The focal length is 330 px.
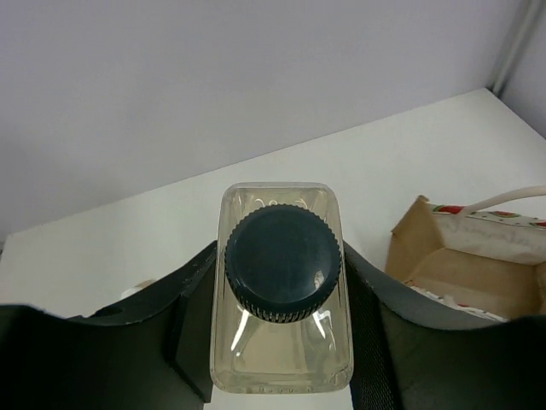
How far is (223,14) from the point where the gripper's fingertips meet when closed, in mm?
453

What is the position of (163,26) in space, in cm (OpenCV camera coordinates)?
(-16.3, -25.5, 47.2)

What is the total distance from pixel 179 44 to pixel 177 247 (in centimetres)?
34.7

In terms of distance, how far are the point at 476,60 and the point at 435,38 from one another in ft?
0.449

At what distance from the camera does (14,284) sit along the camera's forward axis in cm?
63.6

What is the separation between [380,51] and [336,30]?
0.106 meters

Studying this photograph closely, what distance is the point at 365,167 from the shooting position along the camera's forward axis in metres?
0.665

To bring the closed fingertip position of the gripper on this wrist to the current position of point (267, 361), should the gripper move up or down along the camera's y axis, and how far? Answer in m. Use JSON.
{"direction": "down", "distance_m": 0.030}

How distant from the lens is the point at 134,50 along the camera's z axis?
487mm

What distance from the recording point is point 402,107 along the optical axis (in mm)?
727

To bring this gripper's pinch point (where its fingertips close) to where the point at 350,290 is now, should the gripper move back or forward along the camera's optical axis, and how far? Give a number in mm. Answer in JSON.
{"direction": "back", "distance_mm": 33}

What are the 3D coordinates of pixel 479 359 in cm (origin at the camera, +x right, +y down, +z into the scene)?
(2.8, 2.1, 4.6)

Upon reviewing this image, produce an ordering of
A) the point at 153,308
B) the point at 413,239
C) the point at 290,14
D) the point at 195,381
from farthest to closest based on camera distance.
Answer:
the point at 290,14 → the point at 413,239 → the point at 195,381 → the point at 153,308

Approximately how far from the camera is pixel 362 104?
27.18 inches

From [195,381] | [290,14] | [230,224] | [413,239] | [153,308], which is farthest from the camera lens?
[290,14]

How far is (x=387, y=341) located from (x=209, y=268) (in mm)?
62

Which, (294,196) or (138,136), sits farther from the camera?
(138,136)

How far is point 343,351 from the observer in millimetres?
105

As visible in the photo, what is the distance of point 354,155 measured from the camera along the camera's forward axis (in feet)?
2.257

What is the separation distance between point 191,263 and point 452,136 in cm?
70.3

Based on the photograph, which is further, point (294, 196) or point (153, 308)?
point (294, 196)

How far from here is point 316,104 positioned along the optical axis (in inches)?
25.92

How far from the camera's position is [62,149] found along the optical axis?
580mm

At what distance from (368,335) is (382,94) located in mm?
675

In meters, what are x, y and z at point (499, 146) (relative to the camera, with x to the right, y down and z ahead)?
(0.435, -0.116, 0.646)

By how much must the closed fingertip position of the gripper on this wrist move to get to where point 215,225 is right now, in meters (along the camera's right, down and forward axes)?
(-0.120, 0.020, 0.491)

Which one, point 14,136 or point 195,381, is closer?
point 195,381
